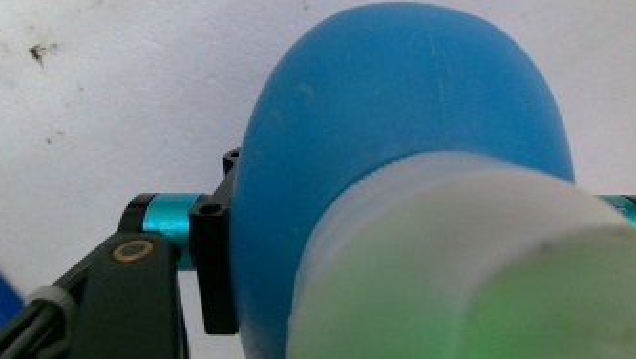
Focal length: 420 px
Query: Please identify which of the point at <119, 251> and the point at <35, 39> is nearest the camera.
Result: point at <119, 251>
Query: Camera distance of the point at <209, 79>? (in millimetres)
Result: 210
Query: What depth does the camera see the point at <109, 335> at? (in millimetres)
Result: 67
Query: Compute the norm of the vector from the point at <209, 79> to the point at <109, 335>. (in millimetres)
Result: 163
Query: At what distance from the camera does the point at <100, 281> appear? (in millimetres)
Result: 79
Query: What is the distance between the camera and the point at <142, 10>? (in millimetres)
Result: 203
